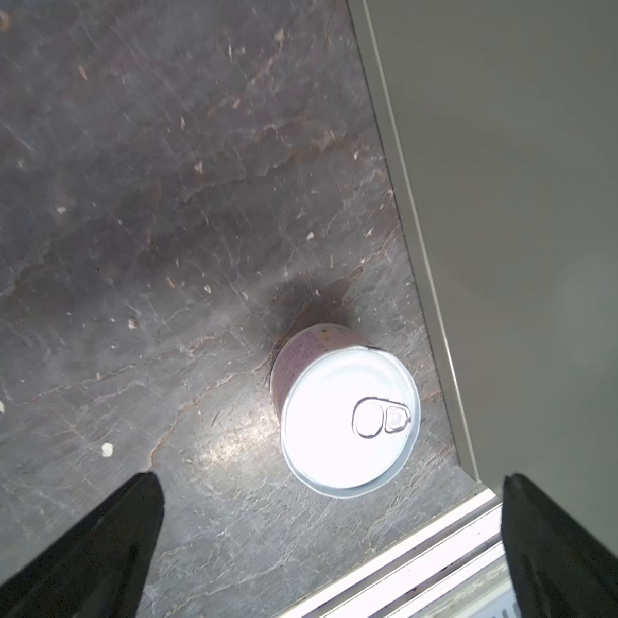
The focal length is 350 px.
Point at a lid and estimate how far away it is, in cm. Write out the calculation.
Pixel: (349, 417)
Edge pixels: (350, 347), (350, 496)
Apparent span = 496 - 347 = 149 px
True span ≈ 7.4 cm
Depth = focal length × true span / apparent span = 350 × 7.4 / 149 = 17.4 cm
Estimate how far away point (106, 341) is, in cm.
20.1
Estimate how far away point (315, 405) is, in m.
0.171
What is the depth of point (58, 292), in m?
0.193
